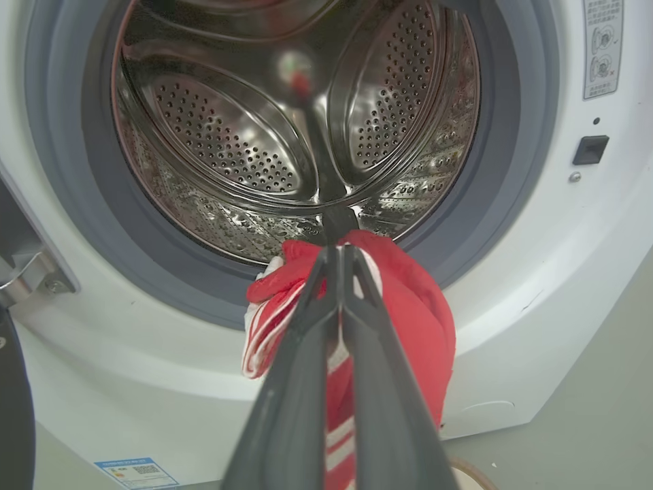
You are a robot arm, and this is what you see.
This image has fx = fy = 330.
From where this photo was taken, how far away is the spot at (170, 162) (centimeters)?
60.2
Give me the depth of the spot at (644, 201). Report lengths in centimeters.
24.9
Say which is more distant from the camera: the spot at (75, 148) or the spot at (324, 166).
spot at (324, 166)
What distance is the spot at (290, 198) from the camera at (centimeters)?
68.9
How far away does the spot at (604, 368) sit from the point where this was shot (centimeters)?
59.5
